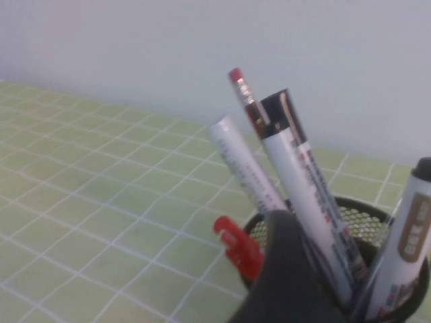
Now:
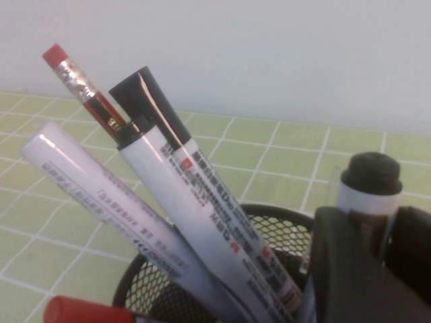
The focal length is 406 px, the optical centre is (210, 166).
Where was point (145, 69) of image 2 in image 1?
[286, 90]
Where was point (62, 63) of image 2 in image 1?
[239, 80]
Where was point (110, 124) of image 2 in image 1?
[257, 123]
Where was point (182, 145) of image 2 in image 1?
[300, 144]
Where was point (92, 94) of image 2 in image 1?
[252, 101]
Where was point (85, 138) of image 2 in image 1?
[179, 144]
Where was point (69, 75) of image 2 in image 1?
[241, 88]
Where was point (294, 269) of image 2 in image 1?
[364, 250]
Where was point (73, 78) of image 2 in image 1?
[243, 90]
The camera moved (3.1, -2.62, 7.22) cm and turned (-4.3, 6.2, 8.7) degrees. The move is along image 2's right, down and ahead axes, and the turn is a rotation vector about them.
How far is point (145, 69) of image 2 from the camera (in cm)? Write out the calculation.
Same point in image 1: (286, 90)
Lens distortion: small
Without the rotation = (286, 90) rotated by (4.3, -6.2, -8.7) degrees = (228, 52)
Parallax in x = 228 − 145 = 83 px
Pixels from centre = 228 − 210 = 18 px
Depth = (focal length × move right − pixels from centre × move ahead) / parallax = (406 × 3.1 − 18 × 7.22) / 83 = (1258.6 − 129.96) / 83 = 1128.64 / 83 = 13.6 cm
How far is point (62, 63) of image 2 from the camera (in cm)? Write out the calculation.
Same point in image 1: (239, 80)
Lens distortion: small
Without the rotation = (239, 80) rotated by (4.3, -6.2, -8.7) degrees = (179, 48)
Parallax in x = 179 − 62 = 117 px
Pixels from centre = 179 − 210 = -31 px
Depth = (focal length × move right − pixels from centre × move ahead) / parallax = (406 × 3.1 − (-31) × 7.22) / 117 = (1258.6 − (-223.82)) / 117 = 1482.42 / 117 = 12.7 cm
